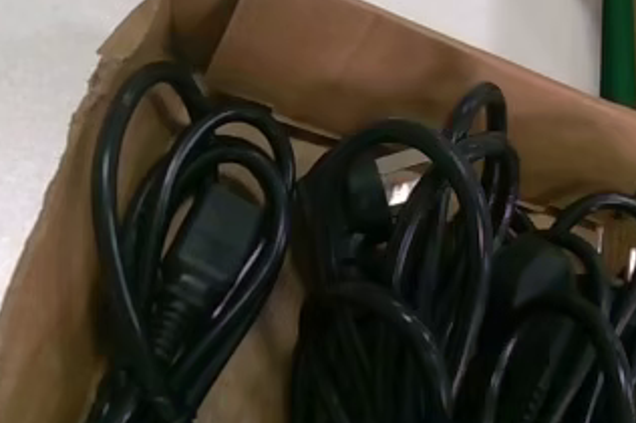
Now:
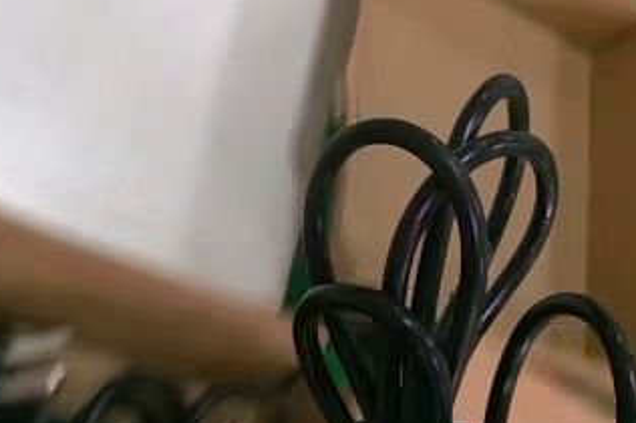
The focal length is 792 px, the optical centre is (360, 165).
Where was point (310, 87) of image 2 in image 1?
out of view
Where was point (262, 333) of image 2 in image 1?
[624, 135]
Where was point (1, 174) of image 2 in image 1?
hidden
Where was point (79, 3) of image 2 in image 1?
out of view
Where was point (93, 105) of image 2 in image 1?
out of view
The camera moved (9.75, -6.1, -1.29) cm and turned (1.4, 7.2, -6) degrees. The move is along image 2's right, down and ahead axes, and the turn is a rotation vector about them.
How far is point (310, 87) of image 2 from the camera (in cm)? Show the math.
Same point in image 1: out of view, so can't triangulate
Estimated depth ~ 41.7 cm
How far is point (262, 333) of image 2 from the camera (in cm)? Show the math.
Same point in image 1: (624, 135)
Lens distortion: small
Without the rotation = (624, 135) rotated by (-1.4, -7.2, 6) degrees = (518, 177)
Disparity in x = 518 - 262 = 256 px
Pixels from centre = 518 - 360 = 158 px
Depth = (focal length * move right - pixels from centre * move ahead) / disparity = (792 * 9.75 - 158 * (-1.29)) / 256 = (7722 - (-203.82)) / 256 = 7925.82 / 256 = 31.0 cm
